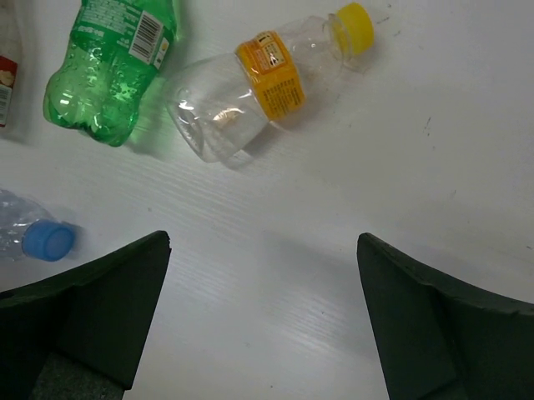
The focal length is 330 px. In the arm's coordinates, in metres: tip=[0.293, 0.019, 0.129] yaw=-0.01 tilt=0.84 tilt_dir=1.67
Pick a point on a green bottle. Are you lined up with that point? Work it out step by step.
Green bottle: pixel (121, 37)
Spot straight below the gripper: (285, 216)
Error right in the image: about -0.105 m
Error up in the image: about 0.123 m
Image right, in the arm's axes = (cos(yaw), sin(yaw)) = (cos(-0.01), sin(-0.01)) = (1.000, -0.010)
Image up, in the arm's axes = (-sin(yaw), cos(yaw)) = (0.010, 1.000)
Move = error right * image right + error up * image up = -0.105 * (1.000, -0.010) + 0.123 * (0.010, 1.000) = (-0.104, 0.124) m
Goal = tip + move = (0.293, 0.019) + (-0.104, 0.124) = (0.189, 0.143) m
Length of the move = sqrt((-0.104)^2 + 0.124^2) = 0.162 m
Lined up (within 0.02 m)? 0.162 >= 0.02, so no
